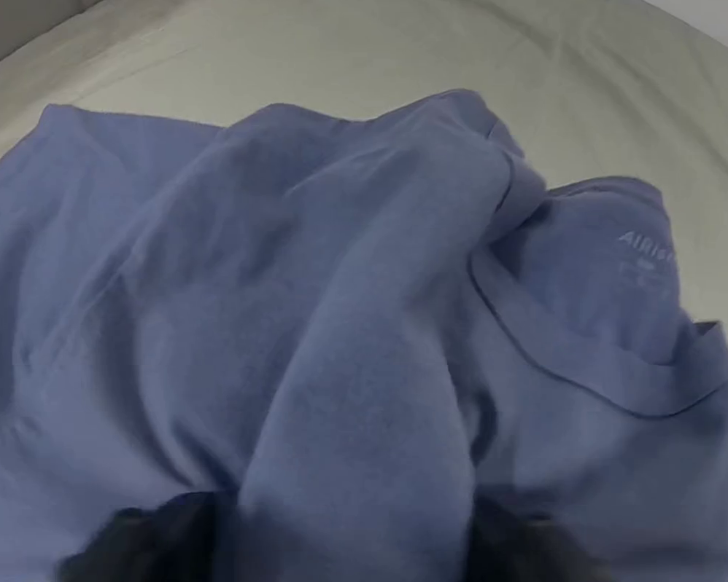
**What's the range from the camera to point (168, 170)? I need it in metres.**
0.165 metres

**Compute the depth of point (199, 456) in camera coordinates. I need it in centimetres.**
12.4 centimetres

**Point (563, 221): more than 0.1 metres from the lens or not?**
Yes

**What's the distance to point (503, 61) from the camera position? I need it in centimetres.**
26.1 centimetres

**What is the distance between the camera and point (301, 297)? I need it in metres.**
0.156 metres

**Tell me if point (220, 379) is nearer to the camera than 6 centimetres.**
No

